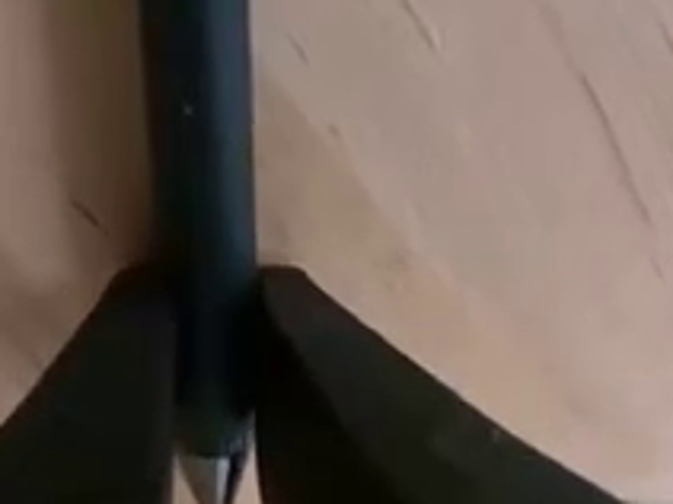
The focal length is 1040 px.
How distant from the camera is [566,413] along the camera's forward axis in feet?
0.405

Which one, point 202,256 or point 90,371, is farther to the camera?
point 202,256

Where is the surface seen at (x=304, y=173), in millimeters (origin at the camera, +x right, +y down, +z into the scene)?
(-4, -8, 106)

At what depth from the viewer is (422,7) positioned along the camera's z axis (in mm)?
99

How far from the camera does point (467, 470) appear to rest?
0.070 meters

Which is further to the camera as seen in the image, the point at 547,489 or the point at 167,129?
the point at 167,129

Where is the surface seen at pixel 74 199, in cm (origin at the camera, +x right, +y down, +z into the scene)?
(-2.7, -0.5, 10.4)

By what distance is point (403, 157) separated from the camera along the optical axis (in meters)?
0.106

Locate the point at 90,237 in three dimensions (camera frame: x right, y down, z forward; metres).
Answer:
(-0.026, -0.001, 0.106)

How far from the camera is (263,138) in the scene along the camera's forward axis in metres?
0.103

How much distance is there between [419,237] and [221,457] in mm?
30

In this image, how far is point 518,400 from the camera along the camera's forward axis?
0.400 ft

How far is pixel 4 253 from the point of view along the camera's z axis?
105 millimetres

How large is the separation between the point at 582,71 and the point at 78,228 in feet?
0.170

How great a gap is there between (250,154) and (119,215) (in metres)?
0.016

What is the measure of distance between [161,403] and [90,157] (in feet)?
0.113

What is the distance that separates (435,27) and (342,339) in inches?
1.24

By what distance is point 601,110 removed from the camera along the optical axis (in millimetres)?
106

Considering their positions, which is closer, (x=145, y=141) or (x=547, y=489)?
(x=547, y=489)

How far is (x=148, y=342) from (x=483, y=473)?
0.030 metres

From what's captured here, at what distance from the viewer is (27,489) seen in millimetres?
61
